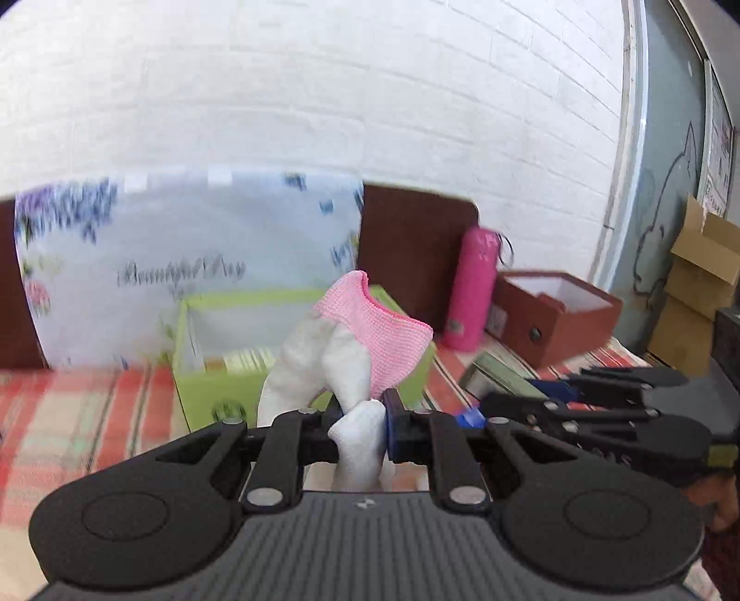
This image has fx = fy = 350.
Need depth of the spot at column 194, row 108 from the camera. [centimetres]
=> roughly 33.0 centimetres
From the camera, how far is the white glove @ column 323, row 361, in centimetres?
=> roughly 15.1 centimetres
Depth to the spot at column 497, row 241, please. [centimetres]
=> roughly 50.8 centimetres
Estimate the distance that separates the spot at column 497, row 241 and the white glove @ column 323, row 361. [centimetres]
=> roughly 44.4 centimetres
Of the spot at column 180, row 320 and the spot at column 659, row 351, which lies nearer to the camera?
=> the spot at column 180, row 320
The spot at column 577, row 168 is how far from the camera, in centimetres?
=> roughly 62.4 centimetres
Which would the camera see as farther away: the spot at column 282, row 381 or the spot at column 276, row 126?
=> the spot at column 276, row 126
